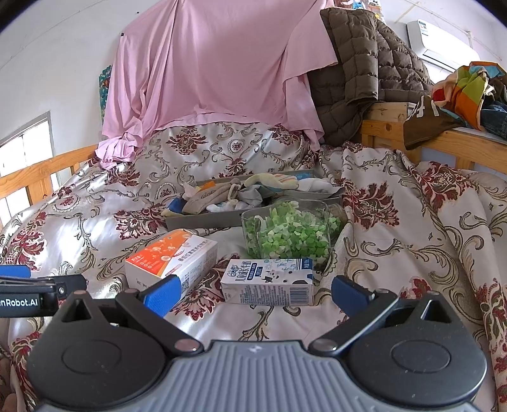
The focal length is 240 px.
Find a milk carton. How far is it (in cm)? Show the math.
Position in the image: (267, 282)
Edges: (221, 282), (313, 282)
Apparent size = 313 - 221 = 92 px
Actual size ≈ 11.0 cm
Depth = focal length × actual size / apparent size = 240 × 11.0 / 92 = 28.7 cm
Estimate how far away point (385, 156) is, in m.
0.531
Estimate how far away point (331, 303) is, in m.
0.256
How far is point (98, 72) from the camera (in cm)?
98.8
